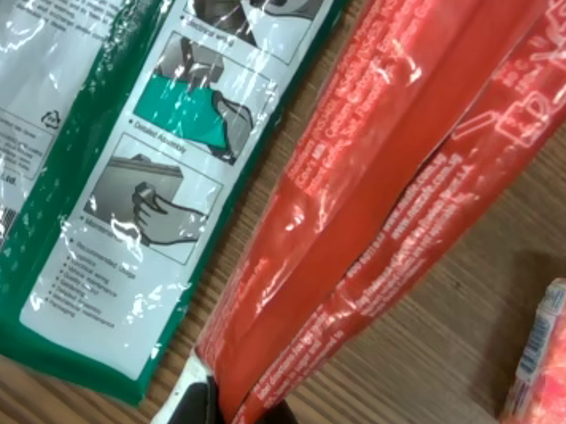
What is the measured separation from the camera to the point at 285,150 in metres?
0.234

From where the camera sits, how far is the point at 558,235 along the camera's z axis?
9.58 inches

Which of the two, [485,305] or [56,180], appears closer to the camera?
[56,180]

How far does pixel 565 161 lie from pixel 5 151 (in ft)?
0.807

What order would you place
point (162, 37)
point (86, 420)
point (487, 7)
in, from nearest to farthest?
point (487, 7), point (162, 37), point (86, 420)

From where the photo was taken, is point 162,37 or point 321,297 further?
point 162,37

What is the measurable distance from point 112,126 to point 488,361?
201 mm

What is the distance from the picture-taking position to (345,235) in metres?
0.069

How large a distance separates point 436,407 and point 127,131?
0.190 metres

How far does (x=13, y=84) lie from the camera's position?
0.210m

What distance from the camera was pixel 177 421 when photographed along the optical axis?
0.243ft

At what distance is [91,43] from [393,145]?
7.32 inches

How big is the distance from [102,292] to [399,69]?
0.626ft

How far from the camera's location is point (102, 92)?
213mm

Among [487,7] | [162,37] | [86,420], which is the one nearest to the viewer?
[487,7]

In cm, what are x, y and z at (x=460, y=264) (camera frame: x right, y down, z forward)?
(8.0, 2.4, 24.2)

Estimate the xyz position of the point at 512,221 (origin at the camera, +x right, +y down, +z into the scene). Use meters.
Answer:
(0.102, 0.004, 0.242)

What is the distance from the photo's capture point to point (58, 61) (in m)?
0.212

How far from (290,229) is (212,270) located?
16.7cm

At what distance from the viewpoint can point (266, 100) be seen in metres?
0.219

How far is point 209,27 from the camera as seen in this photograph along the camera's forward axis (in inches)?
8.36

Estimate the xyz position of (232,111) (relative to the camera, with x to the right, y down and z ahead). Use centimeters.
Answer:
(-2.2, -4.2, 21.7)

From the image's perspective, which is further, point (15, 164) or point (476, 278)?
point (476, 278)
